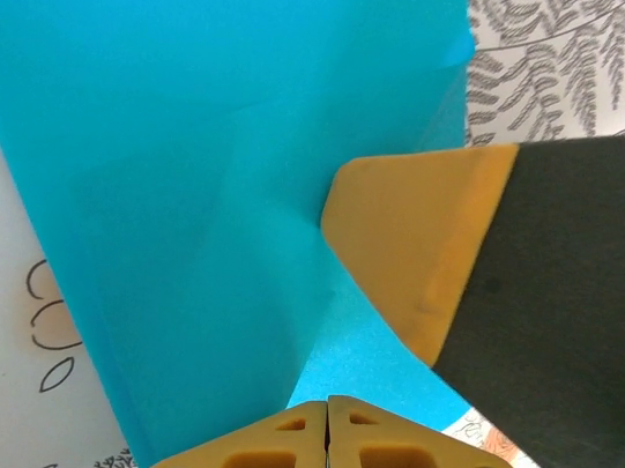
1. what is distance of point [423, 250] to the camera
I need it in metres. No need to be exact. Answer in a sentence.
The camera sees point [423, 250] at a depth of 0.07 m.
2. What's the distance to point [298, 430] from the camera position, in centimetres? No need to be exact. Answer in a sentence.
The camera is separated from point [298, 430] by 7 cm.
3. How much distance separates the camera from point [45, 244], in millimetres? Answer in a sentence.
In camera coordinates, point [45, 244] has a depth of 69 mm.
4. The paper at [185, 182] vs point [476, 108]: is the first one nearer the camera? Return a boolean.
true
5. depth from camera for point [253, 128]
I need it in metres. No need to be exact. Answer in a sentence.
Point [253, 128] sits 0.08 m from the camera.
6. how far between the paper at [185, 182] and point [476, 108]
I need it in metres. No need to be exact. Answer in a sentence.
Measured point to point, the paper at [185, 182] and point [476, 108] are 0.08 m apart.
